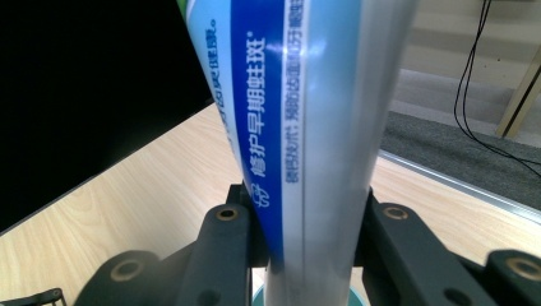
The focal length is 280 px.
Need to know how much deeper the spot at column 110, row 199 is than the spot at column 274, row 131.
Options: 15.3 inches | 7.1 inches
15.3 inches
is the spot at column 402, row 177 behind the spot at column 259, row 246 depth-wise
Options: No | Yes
Yes
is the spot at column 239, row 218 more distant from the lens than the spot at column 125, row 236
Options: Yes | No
No
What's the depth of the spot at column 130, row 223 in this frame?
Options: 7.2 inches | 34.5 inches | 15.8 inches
15.8 inches
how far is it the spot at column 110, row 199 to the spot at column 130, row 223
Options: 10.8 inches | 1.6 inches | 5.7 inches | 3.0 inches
3.0 inches
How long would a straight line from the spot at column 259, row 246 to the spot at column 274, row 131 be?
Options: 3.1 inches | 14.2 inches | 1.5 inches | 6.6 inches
1.5 inches
